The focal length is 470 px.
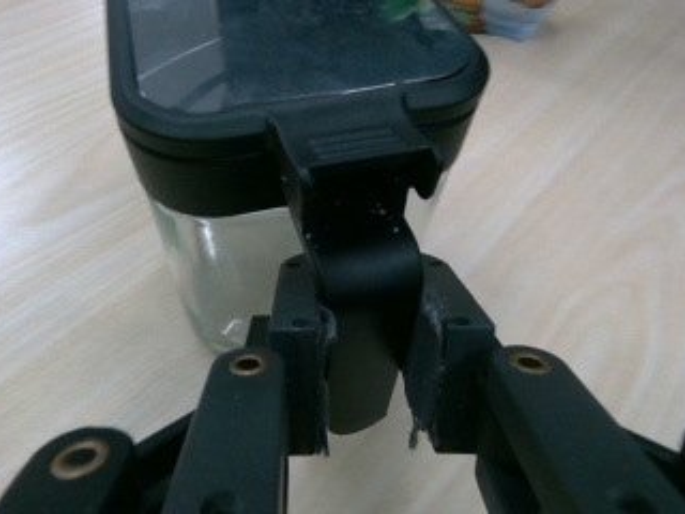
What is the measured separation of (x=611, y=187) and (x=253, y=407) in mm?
201

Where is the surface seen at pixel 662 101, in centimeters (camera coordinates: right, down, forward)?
(17.1, -8.3, 25.3)

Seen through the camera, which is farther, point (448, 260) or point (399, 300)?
point (448, 260)

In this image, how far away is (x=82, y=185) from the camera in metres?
0.186

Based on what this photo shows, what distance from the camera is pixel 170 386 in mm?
137

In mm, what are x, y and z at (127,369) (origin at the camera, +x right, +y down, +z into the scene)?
(-66, 35, 140)

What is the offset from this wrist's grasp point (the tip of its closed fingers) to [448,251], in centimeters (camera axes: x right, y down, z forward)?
(3.5, -1.0, 6.3)

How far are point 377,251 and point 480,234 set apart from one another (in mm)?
117

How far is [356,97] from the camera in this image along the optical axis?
0.081 meters

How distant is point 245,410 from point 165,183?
0.044m

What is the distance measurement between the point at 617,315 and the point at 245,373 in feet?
0.481

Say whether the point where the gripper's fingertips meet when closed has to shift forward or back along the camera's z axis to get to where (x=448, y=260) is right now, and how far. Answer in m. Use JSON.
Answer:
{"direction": "forward", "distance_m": 0.061}

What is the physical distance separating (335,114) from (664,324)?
150 mm

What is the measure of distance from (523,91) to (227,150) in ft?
0.722

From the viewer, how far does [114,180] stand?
0.189 meters

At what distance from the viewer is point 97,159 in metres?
0.196

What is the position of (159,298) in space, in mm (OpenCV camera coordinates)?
(-62, 14, 156)

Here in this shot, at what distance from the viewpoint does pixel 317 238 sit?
0.257 ft

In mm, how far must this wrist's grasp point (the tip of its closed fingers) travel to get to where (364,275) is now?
38

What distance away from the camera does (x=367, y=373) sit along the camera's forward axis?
8.7 cm

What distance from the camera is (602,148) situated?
8.82 inches

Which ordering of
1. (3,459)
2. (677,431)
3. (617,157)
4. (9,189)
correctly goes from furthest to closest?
(617,157) → (9,189) → (677,431) → (3,459)

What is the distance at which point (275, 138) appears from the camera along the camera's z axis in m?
0.076

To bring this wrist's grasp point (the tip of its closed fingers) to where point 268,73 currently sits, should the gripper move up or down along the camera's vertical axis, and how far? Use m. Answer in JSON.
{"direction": "up", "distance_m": 0.040}

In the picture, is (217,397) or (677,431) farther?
(677,431)

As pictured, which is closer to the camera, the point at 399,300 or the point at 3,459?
the point at 399,300

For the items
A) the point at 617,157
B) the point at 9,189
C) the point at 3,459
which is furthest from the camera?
the point at 617,157
